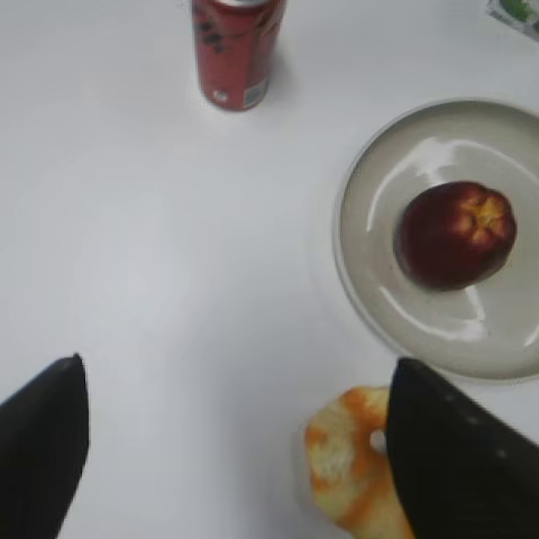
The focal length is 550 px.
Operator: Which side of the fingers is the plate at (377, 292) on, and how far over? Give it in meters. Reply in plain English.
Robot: The arm's lateral step to align the jaws with the plate at (377, 292) is 0.108 meters to the right.
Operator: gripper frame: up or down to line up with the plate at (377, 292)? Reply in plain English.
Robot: In gripper coordinates, the vertical direction toward the plate at (377, 292) is down.
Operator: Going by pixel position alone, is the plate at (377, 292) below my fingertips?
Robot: No.
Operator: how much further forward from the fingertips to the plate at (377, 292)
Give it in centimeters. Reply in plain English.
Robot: The forward distance from the fingertips along the tool axis to the plate at (377, 292) is 26.8 centimeters.
